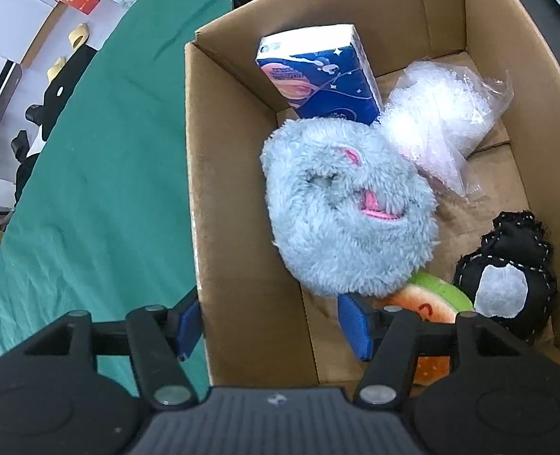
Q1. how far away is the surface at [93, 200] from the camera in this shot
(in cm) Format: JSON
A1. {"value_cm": 36.6}

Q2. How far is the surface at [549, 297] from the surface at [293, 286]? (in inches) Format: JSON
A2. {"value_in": 5.5}

